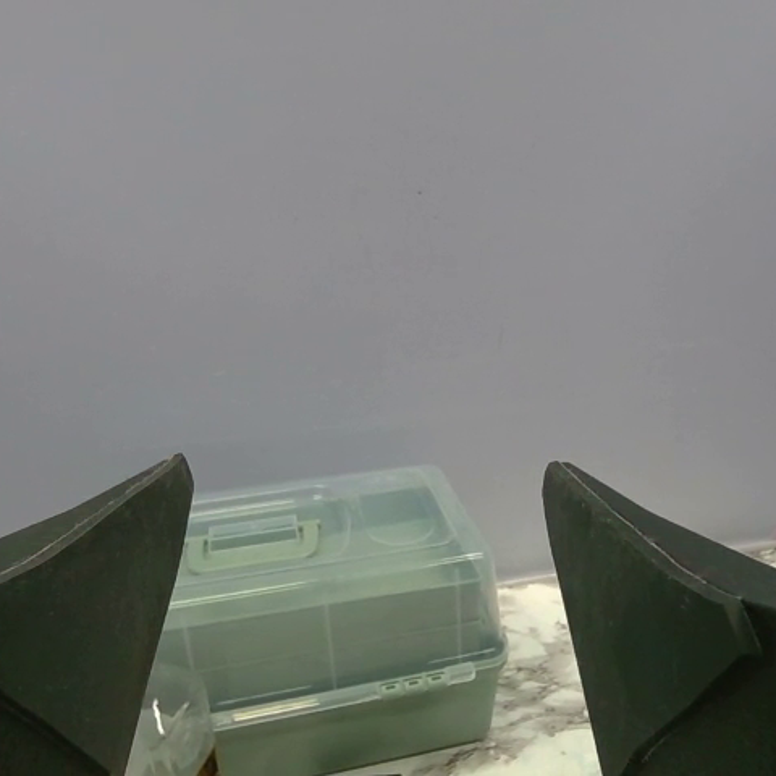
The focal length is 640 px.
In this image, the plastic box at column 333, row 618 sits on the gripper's left.
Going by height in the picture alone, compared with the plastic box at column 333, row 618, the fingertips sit higher.
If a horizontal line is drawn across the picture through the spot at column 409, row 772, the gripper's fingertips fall above it.
